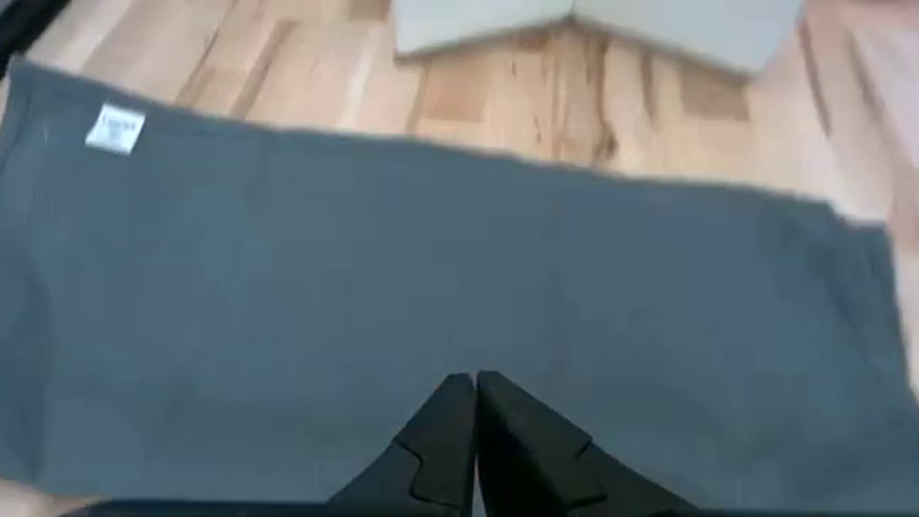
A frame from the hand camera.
the small white tag at <117, 127> breadth (inches) ... 0.9
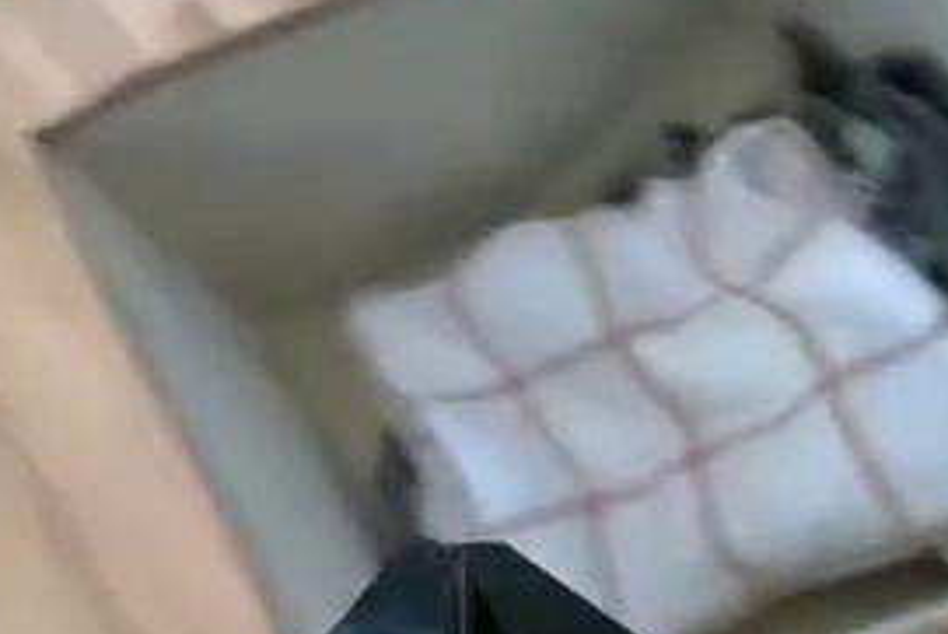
the white towel at <704, 408> breadth (inches) ... 7.9
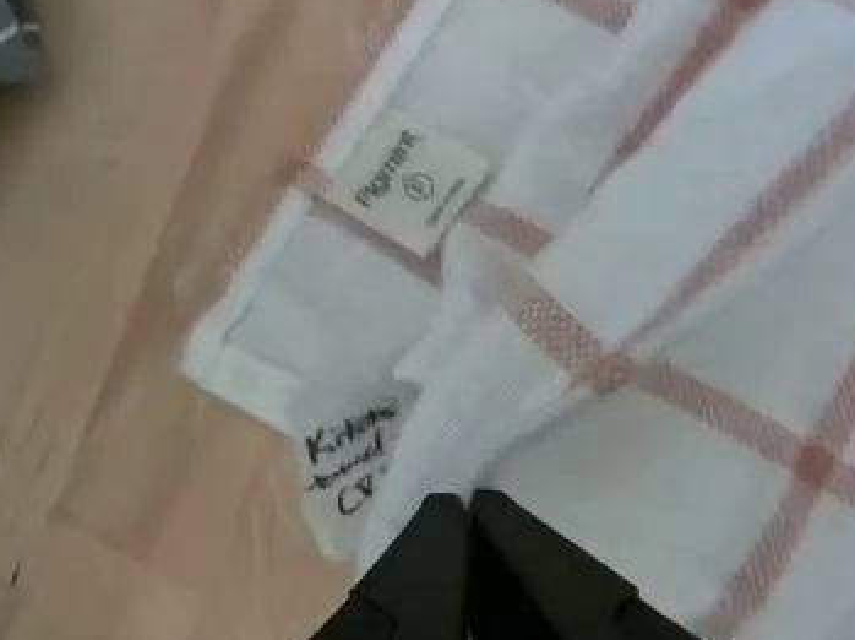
the paper tag at <407, 180> breadth (inches) ... 1.1
